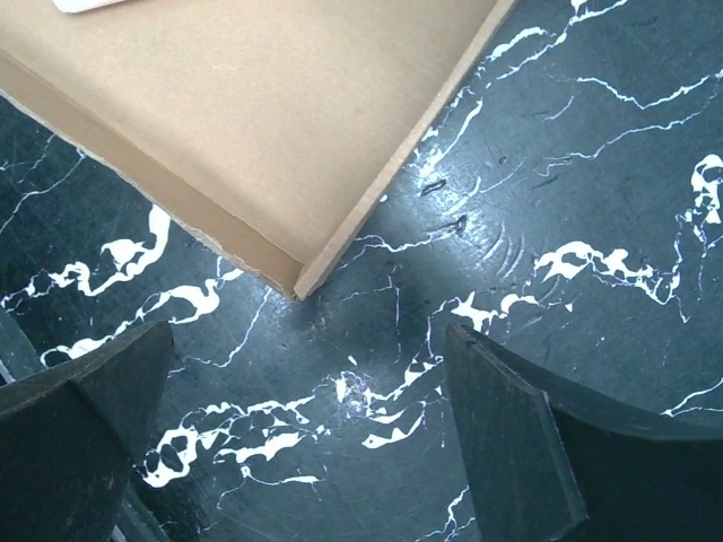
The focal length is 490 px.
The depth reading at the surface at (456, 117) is 23.7cm.
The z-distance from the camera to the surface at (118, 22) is 23.9cm.
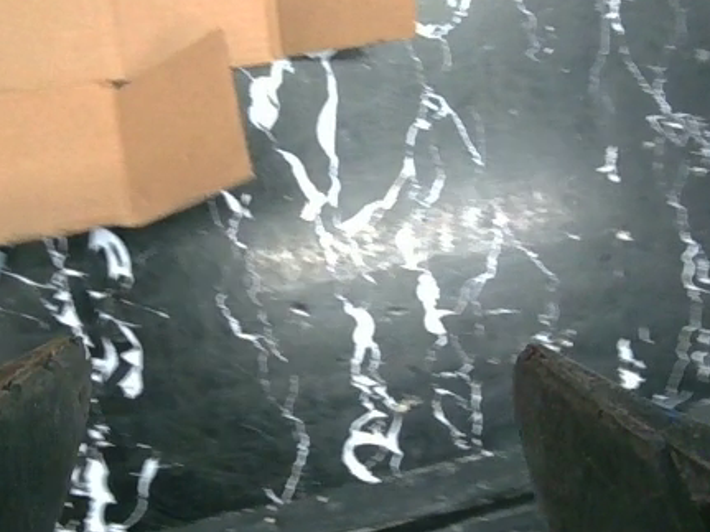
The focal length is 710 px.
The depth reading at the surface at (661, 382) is 36.6cm.
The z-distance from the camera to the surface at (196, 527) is 33.1cm.
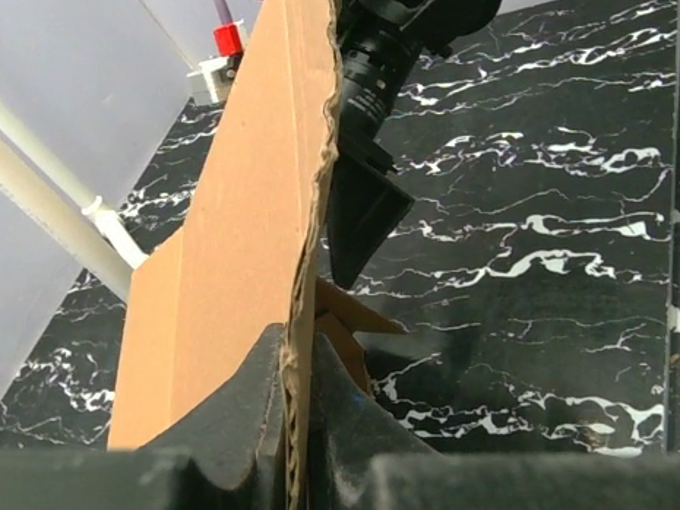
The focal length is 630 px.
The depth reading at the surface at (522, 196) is 56.4cm.
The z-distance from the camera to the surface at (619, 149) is 54.8cm.
